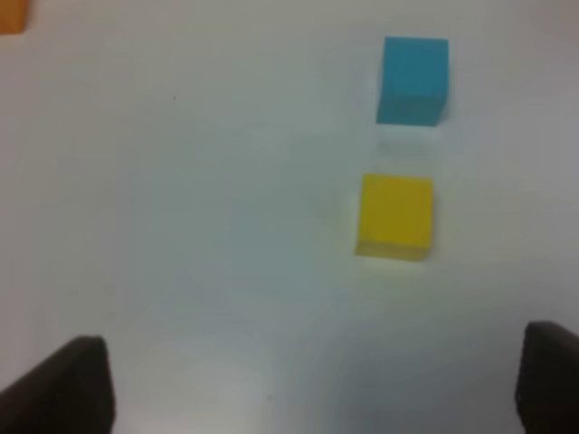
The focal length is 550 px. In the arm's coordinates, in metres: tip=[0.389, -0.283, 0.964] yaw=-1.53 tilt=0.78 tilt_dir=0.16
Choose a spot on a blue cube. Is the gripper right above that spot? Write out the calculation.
Blue cube: at (414, 71)
Going straight down, the gripper lands at: (325, 403)
Error right in the image ≈ 0.060 m
Error up in the image ≈ 0.187 m
Image right, in the arm's axes = (cos(yaw), sin(yaw)) = (cos(-1.53), sin(-1.53)) = (0.041, -0.999)
Image up, in the arm's axes = (-sin(yaw), cos(yaw)) = (0.999, 0.041)
Move = error right · image right + error up · image up = 0.060 · (0.041, -0.999) + 0.187 · (0.999, 0.041) = (0.189, -0.052) m
New position = tip + move = (0.389, -0.283) + (0.189, -0.052) = (0.578, -0.335) m
Distance to move = √(0.189² + (-0.052)²) = 0.196 m
Lined up (within 0.02 m)? 0.196 ≥ 0.02, so no
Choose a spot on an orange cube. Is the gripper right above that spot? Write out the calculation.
Orange cube: at (11, 18)
Going straight down, the gripper lands at: (325, 403)
Error right in the image ≈ -0.214 m
Error up in the image ≈ 0.259 m
Image right, in the arm's axes = (cos(yaw), sin(yaw)) = (cos(-1.53), sin(-1.53)) = (0.041, -0.999)
Image up, in the arm's axes = (-sin(yaw), cos(yaw)) = (0.999, 0.041)
Move = error right · image right + error up · image up = -0.214 · (0.041, -0.999) + 0.259 · (0.999, 0.041) = (0.250, 0.224) m
New position = tip + move = (0.389, -0.283) + (0.250, 0.224) = (0.639, -0.059) m
Distance to move = √(0.250² + 0.224²) = 0.336 m
Lined up (within 0.02 m)? 0.336 ≥ 0.02, so no
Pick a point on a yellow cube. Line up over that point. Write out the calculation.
Yellow cube: at (394, 228)
Going straight down, the gripper lands at: (325, 403)
Error right in the image ≈ 0.042 m
Error up in the image ≈ 0.088 m
Image right, in the arm's axes = (cos(yaw), sin(yaw)) = (cos(-1.53), sin(-1.53)) = (0.041, -0.999)
Image up, in the arm's axes = (-sin(yaw), cos(yaw)) = (0.999, 0.041)
Move = error right · image right + error up · image up = 0.042 · (0.041, -0.999) + 0.088 · (0.999, 0.041) = (0.090, -0.038) m
New position = tip + move = (0.389, -0.283) + (0.090, -0.038) = (0.479, -0.321) m
Distance to move = √(0.090² + (-0.038)²) = 0.098 m
Lined up already (within 0.02 m)? 0.098 ≥ 0.02, so no
